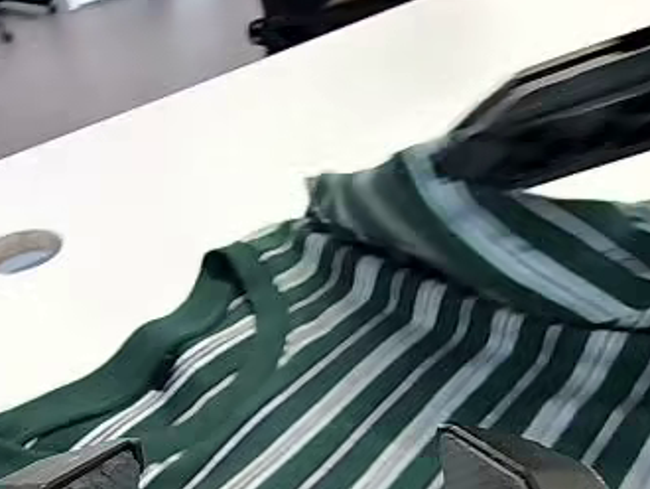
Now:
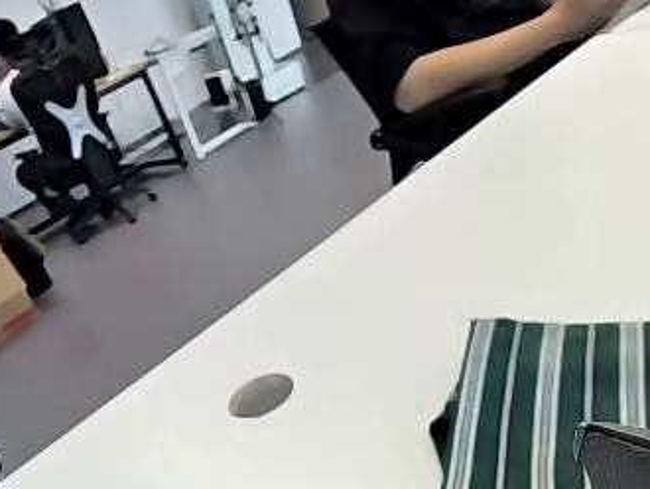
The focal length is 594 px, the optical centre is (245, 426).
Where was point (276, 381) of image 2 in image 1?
[43, 238]
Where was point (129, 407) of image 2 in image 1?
out of view
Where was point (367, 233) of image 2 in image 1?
[197, 105]
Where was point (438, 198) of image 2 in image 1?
[280, 87]
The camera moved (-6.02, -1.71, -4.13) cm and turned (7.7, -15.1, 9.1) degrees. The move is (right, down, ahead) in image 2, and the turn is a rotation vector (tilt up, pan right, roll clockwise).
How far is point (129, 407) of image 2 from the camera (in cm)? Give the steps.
Match in image 1: out of view, so can't triangulate
Depth by eye ~ 51.5 cm
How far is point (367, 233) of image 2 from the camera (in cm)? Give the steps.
Match in image 1: (197, 105)
Lens distortion: small
Corrected for the turn = (197, 105) rotated by (-7.7, 15.1, -9.1) degrees = (311, 200)
Disparity in x = 311 - 367 = -56 px
Pixels from centre = 311 - 245 = 66 px
Depth = (focal length * move right - pixels from centre * move ahead) / disparity = (594 * (-6.02) - 66 * (-4.13)) / (-56) = (-3575.88 - (-272.58)) / (-56) = -3303.3 / (-56) = 59.0 cm
